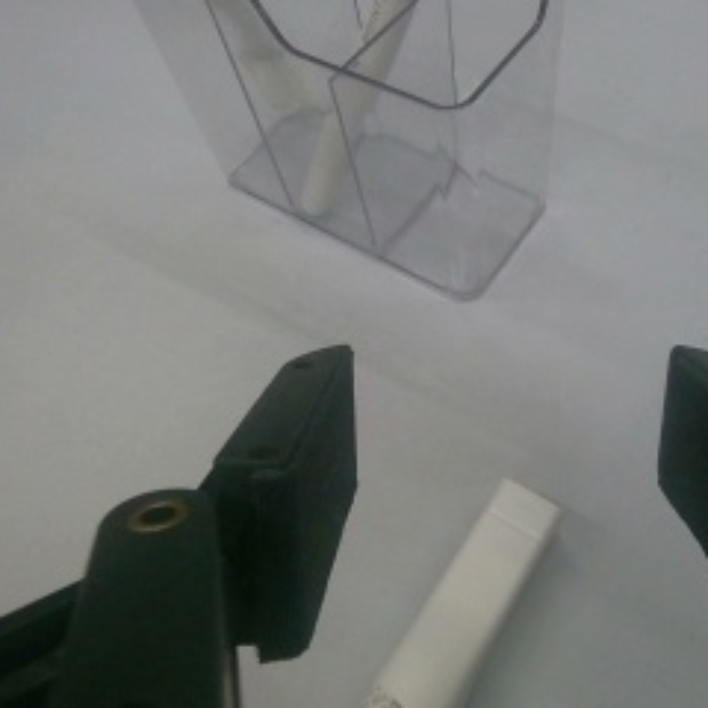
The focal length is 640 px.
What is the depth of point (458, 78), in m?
0.23
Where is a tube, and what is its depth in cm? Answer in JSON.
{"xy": [467, 612], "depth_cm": 16.2}
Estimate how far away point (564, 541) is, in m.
0.19
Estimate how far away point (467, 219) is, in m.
0.20
